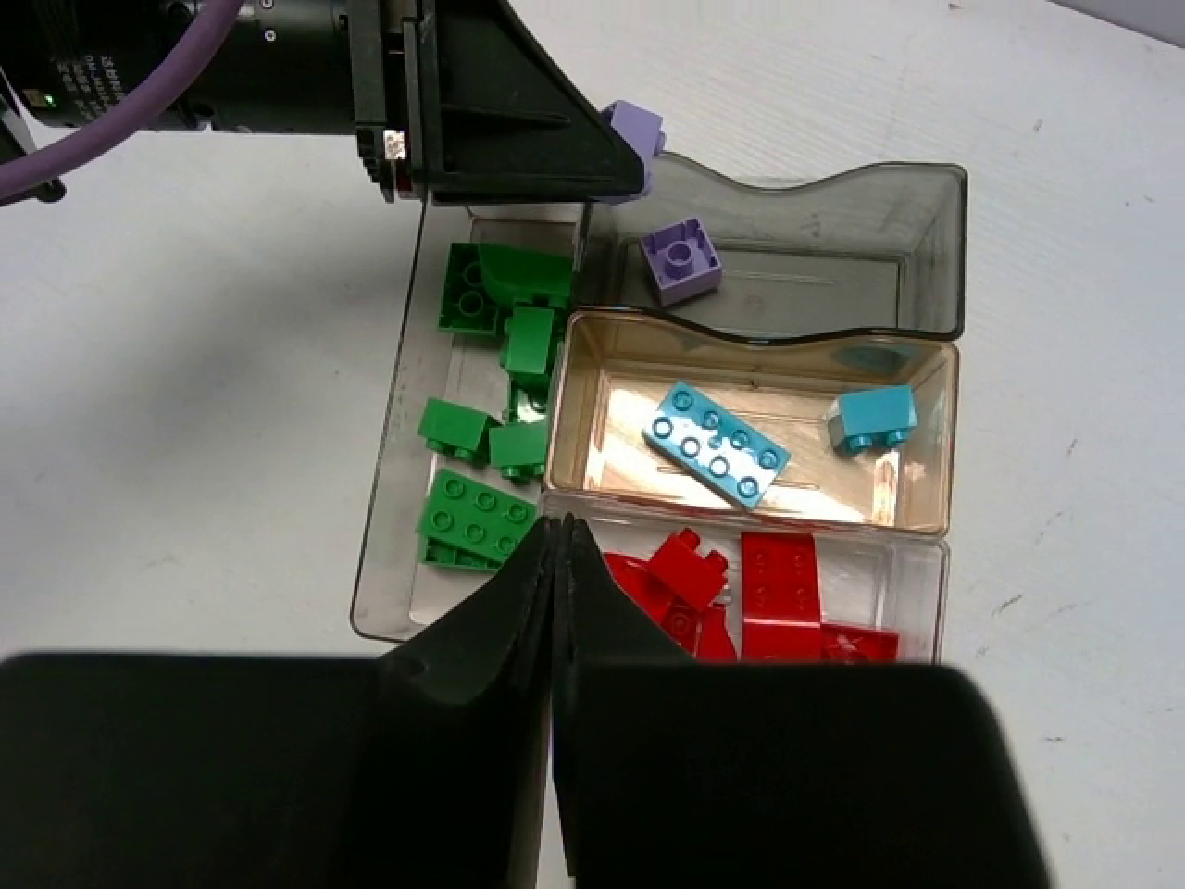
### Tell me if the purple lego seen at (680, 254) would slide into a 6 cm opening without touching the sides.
yes

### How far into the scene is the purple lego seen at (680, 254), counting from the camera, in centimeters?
36 cm

